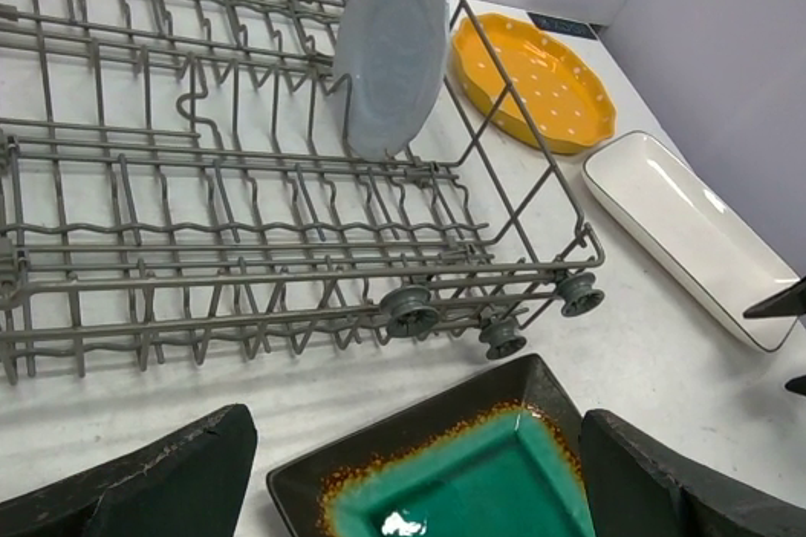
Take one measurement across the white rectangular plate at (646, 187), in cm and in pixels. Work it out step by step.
Real size: about 25.6 cm
Opposite edges: (604, 147), (790, 329)
Size in pixels = sqrt((790 - 604)^2 + (329 - 147)^2) = 260 px
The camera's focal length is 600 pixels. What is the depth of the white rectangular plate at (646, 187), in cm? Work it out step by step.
Distance from the camera = focal length * real size / size in pixels = 600 * 25.6 / 260 = 59.1 cm
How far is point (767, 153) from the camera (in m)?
0.687
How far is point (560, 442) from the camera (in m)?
0.400
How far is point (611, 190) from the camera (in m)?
0.594
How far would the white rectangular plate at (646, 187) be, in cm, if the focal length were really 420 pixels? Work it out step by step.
Distance from the camera = focal length * real size / size in pixels = 420 * 25.6 / 260 = 41.4 cm
